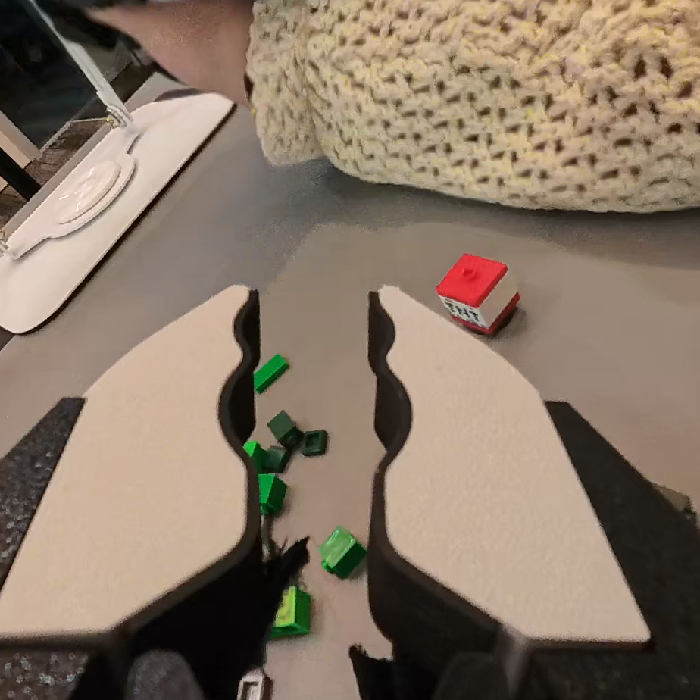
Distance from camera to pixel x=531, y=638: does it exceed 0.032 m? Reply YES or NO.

YES

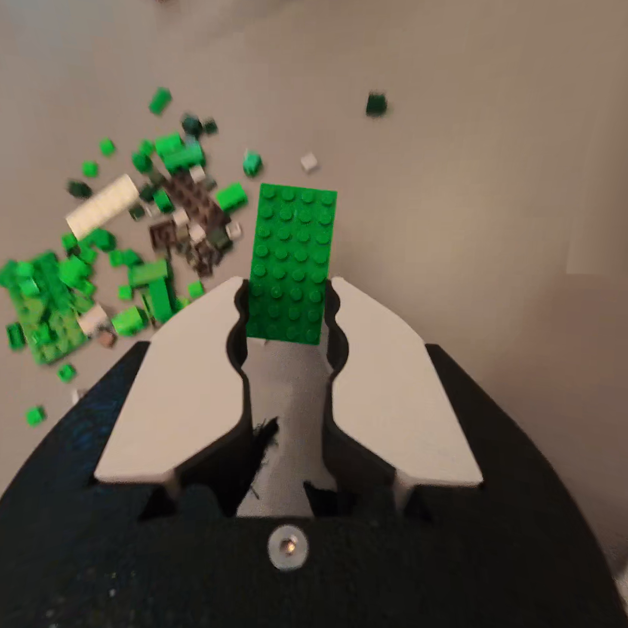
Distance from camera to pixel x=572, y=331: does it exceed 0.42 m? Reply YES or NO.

NO

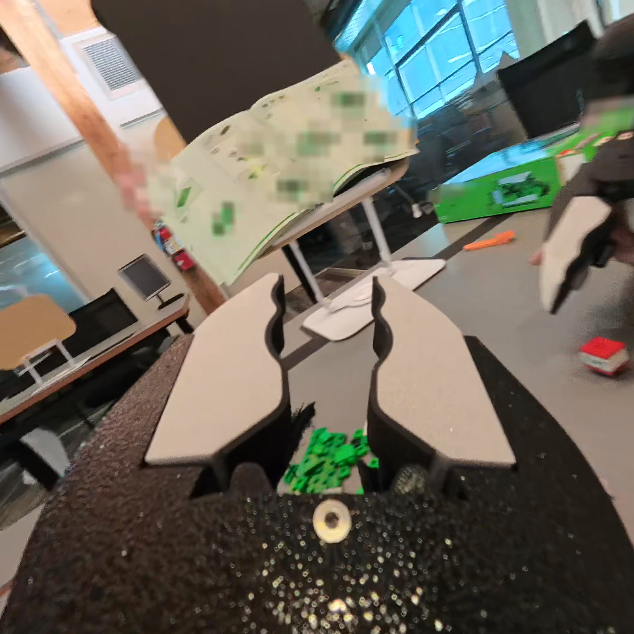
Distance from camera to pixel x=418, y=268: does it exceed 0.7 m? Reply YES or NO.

NO

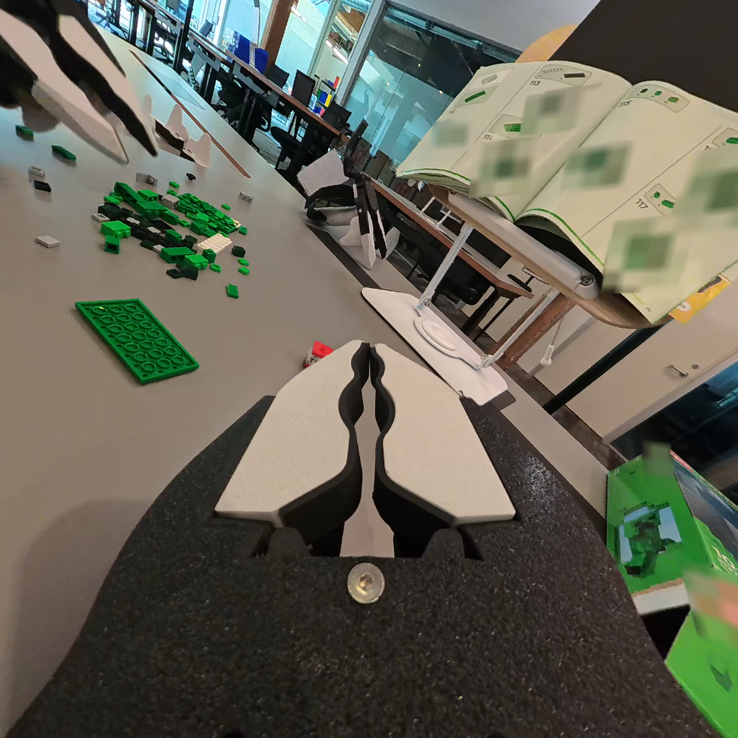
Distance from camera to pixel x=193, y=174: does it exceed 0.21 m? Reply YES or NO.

YES

